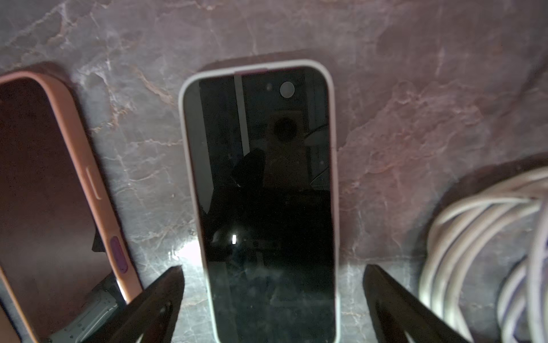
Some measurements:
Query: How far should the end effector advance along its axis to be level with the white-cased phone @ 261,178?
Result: Estimated 2.7 centimetres.
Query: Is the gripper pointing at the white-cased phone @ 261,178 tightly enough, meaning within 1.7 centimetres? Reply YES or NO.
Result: NO
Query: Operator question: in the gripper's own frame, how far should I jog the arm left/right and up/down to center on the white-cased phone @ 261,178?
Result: It's 0.6 centimetres left and 3.8 centimetres up.
